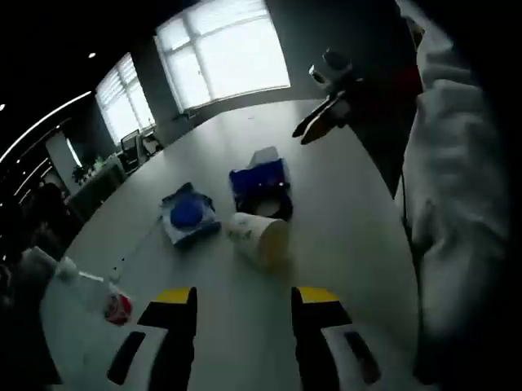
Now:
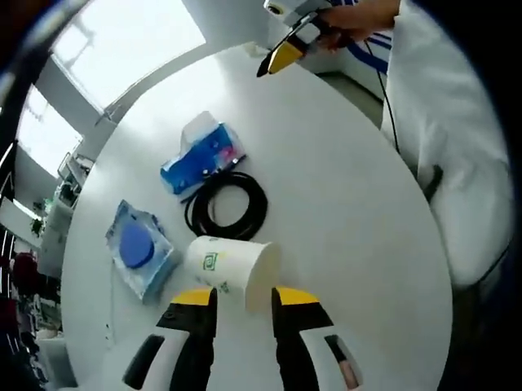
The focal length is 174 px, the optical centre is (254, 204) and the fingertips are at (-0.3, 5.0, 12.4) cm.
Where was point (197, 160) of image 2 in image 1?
[257, 175]
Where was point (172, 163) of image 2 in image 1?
[240, 170]
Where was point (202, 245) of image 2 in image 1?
[238, 216]
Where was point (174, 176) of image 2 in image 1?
[238, 179]
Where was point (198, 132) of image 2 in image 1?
[264, 158]
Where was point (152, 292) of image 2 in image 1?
[187, 240]
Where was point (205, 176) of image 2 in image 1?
[258, 187]
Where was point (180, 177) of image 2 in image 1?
[242, 182]
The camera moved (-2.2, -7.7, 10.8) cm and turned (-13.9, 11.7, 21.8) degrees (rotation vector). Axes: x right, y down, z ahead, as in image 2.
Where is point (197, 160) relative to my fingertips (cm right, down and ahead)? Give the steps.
In image 1: (257, 175)
Lens distortion: small
Corrected for the turn = (257, 175) rotated by (13.9, -11.7, -21.8) degrees = (200, 137)
Parallax in y = 137 - 160 = -23 px
Pixels from centre = 137 - 204 = -67 px
Depth = (focal length × move down - pixels from centre × move ahead) / parallax = (174 × (-7.7) - (-67) × 10.8) / (-23) = (-1339.8 - (-723.6)) / (-23) = -616.2 / (-23) = 26.8 cm
Right of the camera ≈ -9.3 cm
Down from the camera ≈ -7.3 cm
Offset = (right, down, depth) - fingertips = (-9.3, -7.3, 26.8) - (-0.3, 5.0, 12.4) = (-9.0, -12.3, 14.4) cm
Between the fingers? no
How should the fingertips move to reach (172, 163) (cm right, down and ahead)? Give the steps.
In image 1: (240, 170)
Lens distortion: too large to triangulate
Estimated depth ≈ 25.7 cm
Right of the camera ≈ -13.5 cm
Down from the camera ≈ -6.9 cm
Offset = (right, down, depth) - fingertips = (-13.5, -6.9, 25.7) - (-0.3, 5.0, 12.4) = (-13.2, -11.9, 13.3) cm
Between the fingers? no
